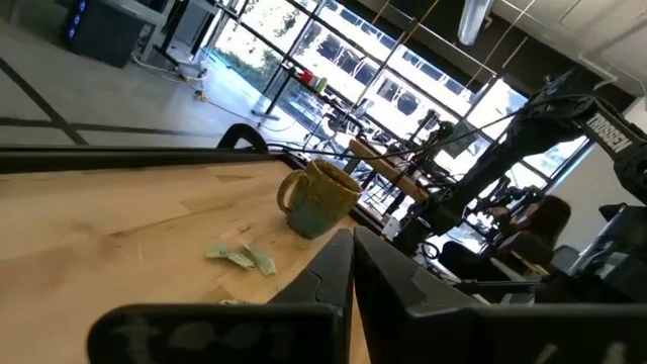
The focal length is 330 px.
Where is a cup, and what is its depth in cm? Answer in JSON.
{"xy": [325, 196], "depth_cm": 50.3}
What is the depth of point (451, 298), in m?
0.061
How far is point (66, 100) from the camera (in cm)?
221.2
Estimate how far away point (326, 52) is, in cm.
441.7
